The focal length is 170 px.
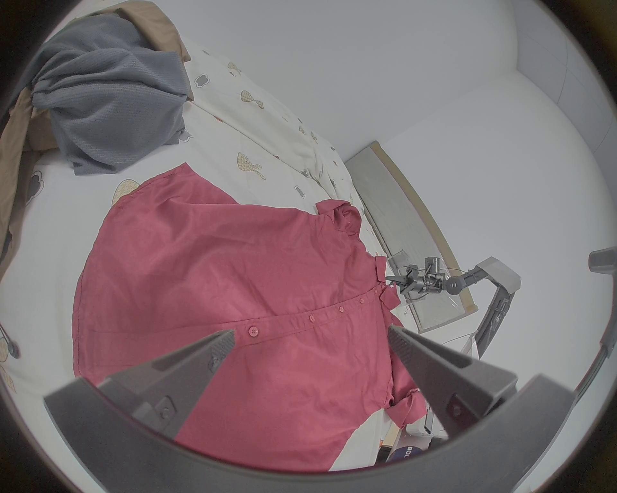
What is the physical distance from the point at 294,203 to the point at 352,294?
271mm

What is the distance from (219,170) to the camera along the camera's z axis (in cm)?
26.4

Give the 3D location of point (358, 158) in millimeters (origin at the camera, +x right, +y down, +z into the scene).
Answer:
(437, -775, 1326)

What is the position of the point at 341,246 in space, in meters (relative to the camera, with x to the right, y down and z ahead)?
(0.092, -0.001, 0.470)

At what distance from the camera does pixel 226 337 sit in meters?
0.081

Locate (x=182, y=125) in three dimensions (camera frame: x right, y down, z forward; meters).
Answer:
(-0.217, -0.209, 0.201)

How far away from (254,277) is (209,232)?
81 millimetres

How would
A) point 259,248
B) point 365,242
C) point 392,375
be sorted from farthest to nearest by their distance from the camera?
point 365,242 > point 392,375 > point 259,248

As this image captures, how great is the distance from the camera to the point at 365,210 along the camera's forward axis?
4.077 ft

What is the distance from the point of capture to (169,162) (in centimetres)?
18.6

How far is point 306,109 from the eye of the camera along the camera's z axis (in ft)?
2.720

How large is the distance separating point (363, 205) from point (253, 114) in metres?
1.045

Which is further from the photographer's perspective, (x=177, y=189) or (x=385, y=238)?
(x=385, y=238)

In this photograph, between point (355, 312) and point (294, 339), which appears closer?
point (294, 339)

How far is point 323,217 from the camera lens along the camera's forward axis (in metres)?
0.433

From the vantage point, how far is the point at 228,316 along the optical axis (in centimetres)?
15.9

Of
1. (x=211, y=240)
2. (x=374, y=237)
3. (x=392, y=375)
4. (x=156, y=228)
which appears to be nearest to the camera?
(x=156, y=228)

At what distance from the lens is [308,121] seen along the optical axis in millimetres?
909

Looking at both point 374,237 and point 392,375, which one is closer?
point 392,375

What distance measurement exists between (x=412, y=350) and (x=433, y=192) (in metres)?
1.434

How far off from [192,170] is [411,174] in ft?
4.857

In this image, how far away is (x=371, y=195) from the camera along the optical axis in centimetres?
123.6

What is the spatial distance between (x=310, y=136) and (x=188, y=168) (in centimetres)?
87.8
